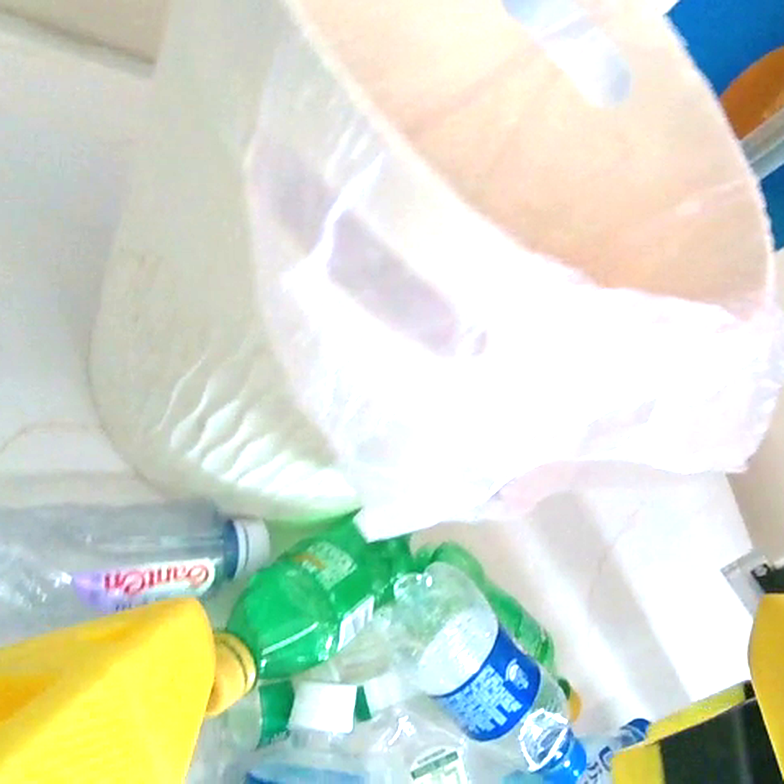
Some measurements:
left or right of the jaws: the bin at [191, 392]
Left
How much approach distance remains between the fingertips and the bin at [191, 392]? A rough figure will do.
Around 18 cm
